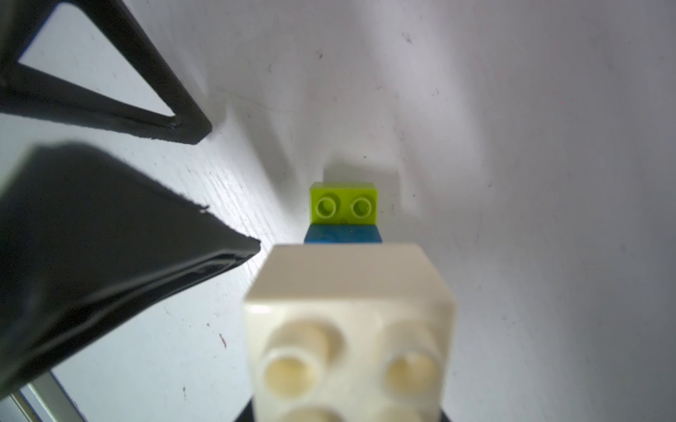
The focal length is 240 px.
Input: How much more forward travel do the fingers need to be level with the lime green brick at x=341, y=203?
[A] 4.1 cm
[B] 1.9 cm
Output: [A] 4.1 cm
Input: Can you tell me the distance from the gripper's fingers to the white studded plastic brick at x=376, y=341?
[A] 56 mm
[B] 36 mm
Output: [A] 56 mm
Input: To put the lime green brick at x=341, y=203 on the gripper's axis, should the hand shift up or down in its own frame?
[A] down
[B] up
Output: [B] up
